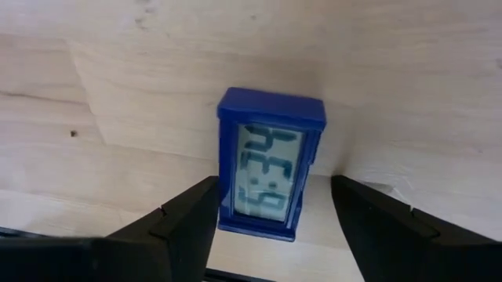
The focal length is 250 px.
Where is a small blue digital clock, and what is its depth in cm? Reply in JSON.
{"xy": [272, 122], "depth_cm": 7.9}
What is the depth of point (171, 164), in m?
0.108
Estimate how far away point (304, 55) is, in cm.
7.7
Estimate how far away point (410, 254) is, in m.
0.061
